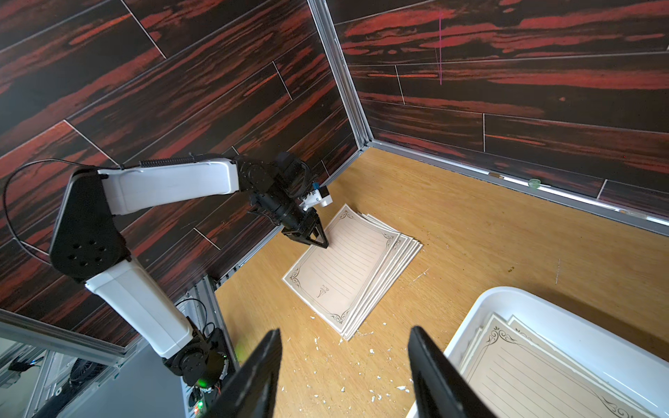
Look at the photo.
**distance gripper fingertips→the paper located at (523, 382)? Roughly is fine.**
around 16 inches

**I'm aiming for the shallow white plastic tray located at (519, 302): left or right from here?**
right

**Suppose you drive the end effector forward by 5 inches. Would you still come up short of the shallow white plastic tray located at (519, 302)? Write 1 for yes and 0 for no.**
1

